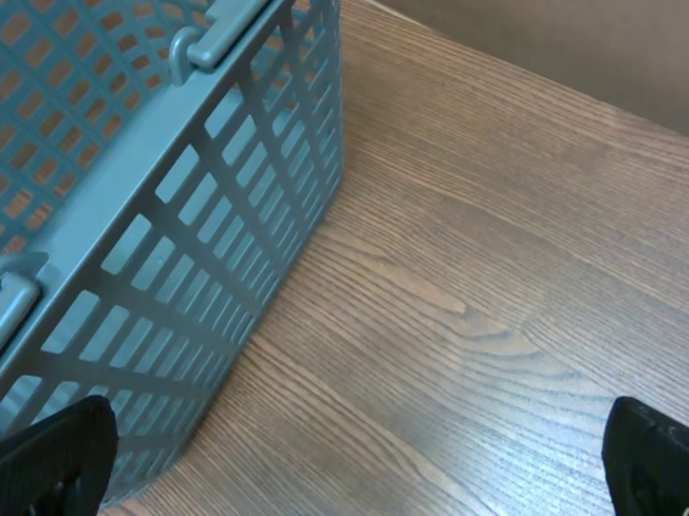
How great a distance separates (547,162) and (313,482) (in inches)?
14.06

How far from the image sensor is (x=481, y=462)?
35.5 cm

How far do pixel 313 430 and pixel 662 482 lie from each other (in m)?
0.336

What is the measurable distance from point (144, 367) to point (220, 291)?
2.47 inches

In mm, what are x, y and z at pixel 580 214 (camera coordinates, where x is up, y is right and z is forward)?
(40, 216, 421)

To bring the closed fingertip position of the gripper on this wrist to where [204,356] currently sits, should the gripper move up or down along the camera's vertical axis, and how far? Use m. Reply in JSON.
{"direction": "down", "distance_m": 0.031}

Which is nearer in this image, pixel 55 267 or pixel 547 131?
pixel 55 267

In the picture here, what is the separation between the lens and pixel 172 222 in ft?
0.693

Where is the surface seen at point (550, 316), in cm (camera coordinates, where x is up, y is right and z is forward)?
(-4.9, 17.4, 39.0)

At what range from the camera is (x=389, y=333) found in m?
0.403

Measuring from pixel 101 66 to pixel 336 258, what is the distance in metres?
0.278

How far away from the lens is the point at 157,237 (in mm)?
203

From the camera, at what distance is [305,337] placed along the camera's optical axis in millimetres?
412

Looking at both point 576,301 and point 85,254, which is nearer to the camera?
point 85,254

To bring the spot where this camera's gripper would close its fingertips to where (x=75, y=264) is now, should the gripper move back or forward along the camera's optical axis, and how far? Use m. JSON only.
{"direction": "forward", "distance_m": 0.053}

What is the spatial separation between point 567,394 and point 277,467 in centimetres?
23.9

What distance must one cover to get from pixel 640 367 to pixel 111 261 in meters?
0.385

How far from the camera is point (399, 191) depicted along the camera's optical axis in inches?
17.93

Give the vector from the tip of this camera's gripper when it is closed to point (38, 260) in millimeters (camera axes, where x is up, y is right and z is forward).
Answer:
(33, -97, 52)

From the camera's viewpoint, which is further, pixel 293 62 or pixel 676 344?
pixel 676 344

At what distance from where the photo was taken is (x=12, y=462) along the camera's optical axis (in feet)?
0.228

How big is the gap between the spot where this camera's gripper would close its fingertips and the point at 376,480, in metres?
0.300

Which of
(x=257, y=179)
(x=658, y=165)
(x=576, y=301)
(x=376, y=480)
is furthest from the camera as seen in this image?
(x=658, y=165)

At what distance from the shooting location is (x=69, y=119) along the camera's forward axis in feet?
1.383

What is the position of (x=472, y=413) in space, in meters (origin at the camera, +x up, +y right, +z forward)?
(-0.124, 0.103, 0.369)

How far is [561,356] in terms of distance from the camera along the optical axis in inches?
14.83

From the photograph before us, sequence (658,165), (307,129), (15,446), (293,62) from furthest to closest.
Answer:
(658,165) > (307,129) > (293,62) > (15,446)
